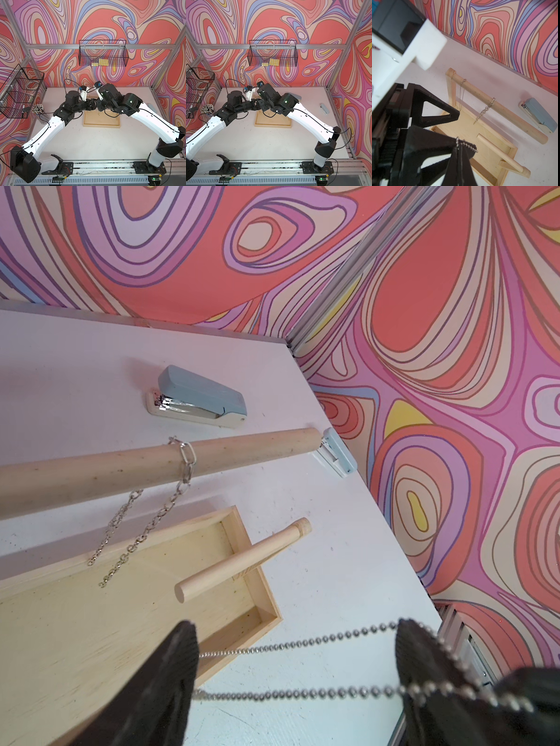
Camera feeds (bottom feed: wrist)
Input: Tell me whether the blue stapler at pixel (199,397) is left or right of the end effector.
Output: left
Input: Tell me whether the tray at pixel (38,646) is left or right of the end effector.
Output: left
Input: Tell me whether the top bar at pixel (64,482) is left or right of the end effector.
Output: left
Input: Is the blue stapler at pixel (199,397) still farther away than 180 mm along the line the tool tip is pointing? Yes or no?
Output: yes
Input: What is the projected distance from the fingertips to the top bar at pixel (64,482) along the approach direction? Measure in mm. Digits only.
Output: 40
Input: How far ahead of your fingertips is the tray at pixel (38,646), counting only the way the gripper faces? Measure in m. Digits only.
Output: 0.109
